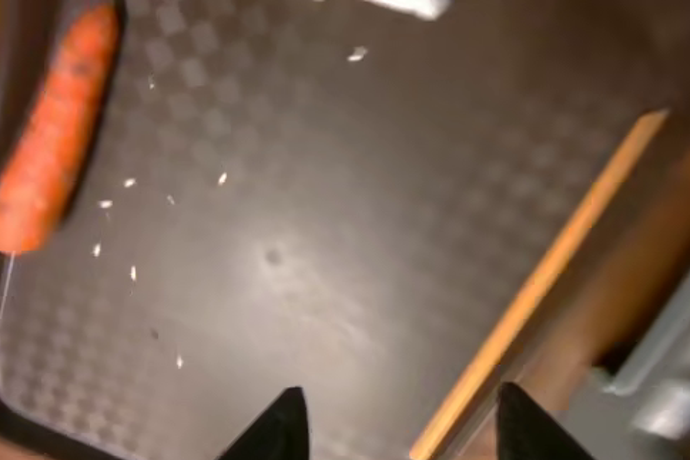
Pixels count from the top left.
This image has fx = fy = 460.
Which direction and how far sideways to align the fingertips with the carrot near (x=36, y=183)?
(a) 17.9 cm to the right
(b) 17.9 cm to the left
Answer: (b) 17.9 cm to the left
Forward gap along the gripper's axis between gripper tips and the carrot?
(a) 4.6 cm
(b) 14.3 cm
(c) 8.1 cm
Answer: (b) 14.3 cm
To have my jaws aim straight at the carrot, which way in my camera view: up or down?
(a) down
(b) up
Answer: (b) up
